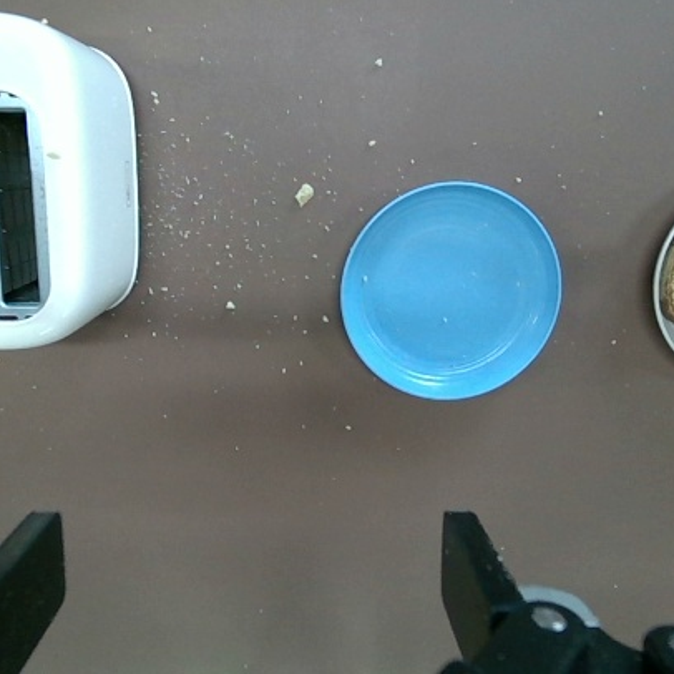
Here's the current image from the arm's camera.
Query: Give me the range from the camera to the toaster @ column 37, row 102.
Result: 40.8 centimeters
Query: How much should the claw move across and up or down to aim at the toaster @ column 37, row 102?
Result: left 15.5 centimeters; up 15.5 centimeters
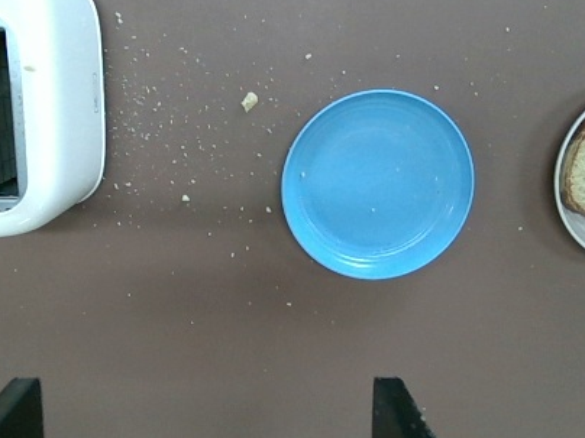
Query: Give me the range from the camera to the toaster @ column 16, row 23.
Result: 40.9 centimeters
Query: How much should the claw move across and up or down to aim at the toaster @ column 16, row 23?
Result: left 15.8 centimeters; up 15.3 centimeters
